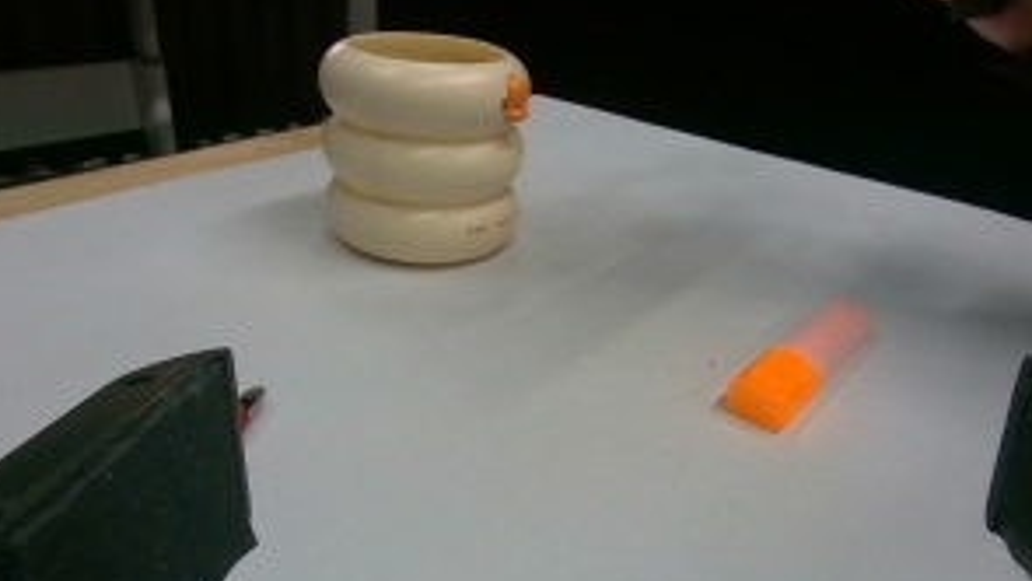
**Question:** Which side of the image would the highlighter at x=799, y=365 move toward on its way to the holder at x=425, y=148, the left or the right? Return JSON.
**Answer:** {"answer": "left"}

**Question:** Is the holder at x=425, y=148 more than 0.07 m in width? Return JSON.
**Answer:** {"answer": true}

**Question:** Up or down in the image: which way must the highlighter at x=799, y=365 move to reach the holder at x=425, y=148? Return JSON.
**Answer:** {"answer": "up"}

